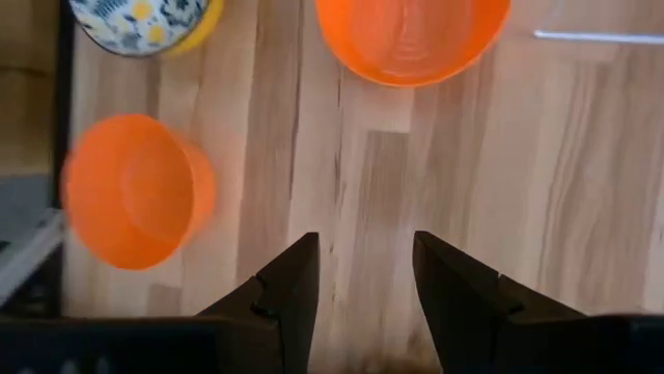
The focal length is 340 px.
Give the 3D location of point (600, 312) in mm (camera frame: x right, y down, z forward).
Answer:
(179, 86, 228)

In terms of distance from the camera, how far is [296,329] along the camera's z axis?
0.069 m

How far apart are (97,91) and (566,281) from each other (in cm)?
41.8

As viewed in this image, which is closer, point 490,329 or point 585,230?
point 490,329

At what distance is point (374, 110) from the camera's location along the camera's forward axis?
256 mm

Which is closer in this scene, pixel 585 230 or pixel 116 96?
pixel 585 230

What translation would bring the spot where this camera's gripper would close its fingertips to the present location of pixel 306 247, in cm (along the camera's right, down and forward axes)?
(-1.9, -0.3, -2.0)

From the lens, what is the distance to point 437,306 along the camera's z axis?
0.276 ft

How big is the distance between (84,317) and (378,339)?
0.932 feet

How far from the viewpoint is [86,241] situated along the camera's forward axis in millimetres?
264

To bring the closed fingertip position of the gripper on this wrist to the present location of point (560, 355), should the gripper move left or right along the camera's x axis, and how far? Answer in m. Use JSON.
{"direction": "right", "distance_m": 0.019}

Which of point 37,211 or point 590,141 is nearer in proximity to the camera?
point 590,141

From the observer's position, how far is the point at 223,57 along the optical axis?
0.280 meters

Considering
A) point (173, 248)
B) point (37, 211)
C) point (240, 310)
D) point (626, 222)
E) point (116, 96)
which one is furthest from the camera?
point (37, 211)

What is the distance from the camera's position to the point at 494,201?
24.0 centimetres

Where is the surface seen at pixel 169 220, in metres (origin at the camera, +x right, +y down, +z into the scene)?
(-0.149, 0.029, 0.291)

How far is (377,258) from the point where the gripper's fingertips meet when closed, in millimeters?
155

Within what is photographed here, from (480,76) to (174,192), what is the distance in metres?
0.263

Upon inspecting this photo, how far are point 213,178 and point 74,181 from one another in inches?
4.19

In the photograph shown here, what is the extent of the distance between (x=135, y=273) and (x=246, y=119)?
17.6cm

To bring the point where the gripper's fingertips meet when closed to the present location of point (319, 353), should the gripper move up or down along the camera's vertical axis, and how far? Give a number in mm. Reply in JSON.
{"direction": "down", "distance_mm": 116}

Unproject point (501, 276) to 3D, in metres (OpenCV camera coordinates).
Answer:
(0.035, 0.019, 0.073)

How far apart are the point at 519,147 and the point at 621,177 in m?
0.068

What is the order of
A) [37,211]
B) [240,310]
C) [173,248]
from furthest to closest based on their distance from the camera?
[37,211], [173,248], [240,310]

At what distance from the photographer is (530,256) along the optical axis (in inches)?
9.31

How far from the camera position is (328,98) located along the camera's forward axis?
262mm

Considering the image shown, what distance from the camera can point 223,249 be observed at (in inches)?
11.28
